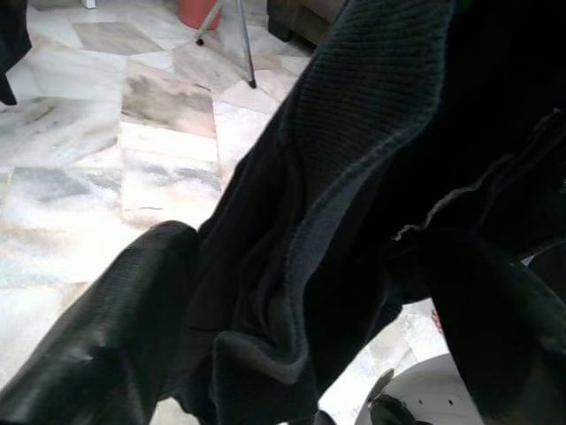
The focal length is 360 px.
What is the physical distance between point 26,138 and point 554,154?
1.257 m

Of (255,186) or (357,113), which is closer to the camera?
(357,113)

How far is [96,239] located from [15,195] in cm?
24.3

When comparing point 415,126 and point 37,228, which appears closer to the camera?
point 415,126

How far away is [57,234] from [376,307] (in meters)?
0.965

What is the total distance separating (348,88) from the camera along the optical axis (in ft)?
0.206

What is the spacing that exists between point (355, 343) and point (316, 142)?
84 millimetres

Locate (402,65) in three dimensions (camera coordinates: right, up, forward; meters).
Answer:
(0.018, 0.023, 0.056)

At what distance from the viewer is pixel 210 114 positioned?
51.73 inches

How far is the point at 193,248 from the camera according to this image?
0.089 m

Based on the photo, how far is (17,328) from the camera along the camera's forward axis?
2.401ft

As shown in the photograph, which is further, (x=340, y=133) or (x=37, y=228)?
(x=37, y=228)

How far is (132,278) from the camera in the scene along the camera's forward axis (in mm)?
66

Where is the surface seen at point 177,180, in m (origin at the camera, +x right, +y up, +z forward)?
(-0.333, 0.102, 1.081)

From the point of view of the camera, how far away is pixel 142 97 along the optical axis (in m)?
1.267

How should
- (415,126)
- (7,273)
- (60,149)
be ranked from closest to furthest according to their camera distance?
(415,126)
(7,273)
(60,149)

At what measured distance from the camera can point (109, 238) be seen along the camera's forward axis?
0.905m

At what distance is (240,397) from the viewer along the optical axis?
90 mm

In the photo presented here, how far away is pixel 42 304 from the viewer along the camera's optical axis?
30.43 inches

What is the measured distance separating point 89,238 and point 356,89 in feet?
3.199

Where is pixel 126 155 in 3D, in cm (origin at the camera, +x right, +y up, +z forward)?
(-48.9, 17.8, 108.4)

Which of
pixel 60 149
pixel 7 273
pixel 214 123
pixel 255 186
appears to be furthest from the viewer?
pixel 214 123

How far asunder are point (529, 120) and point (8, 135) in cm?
127.4
